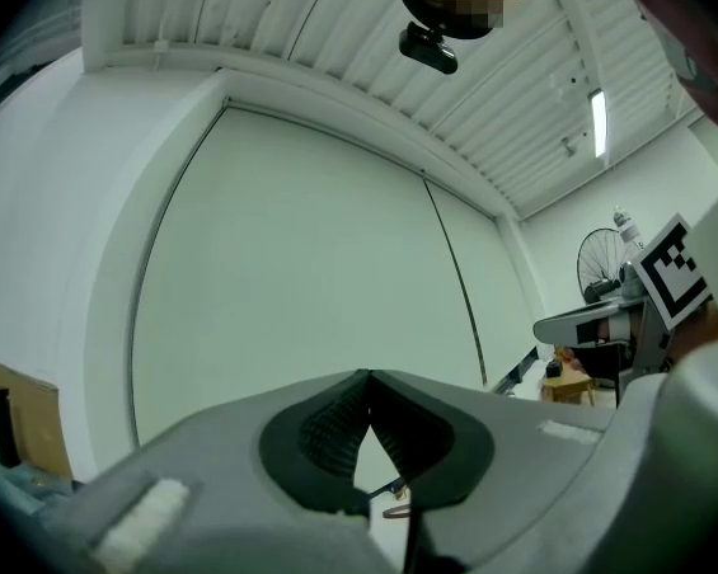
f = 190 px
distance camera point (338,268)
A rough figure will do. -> About 0.81 meters
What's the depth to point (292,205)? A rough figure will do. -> About 0.80 meters
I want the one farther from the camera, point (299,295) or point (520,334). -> Point (520,334)
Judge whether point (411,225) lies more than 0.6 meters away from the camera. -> Yes
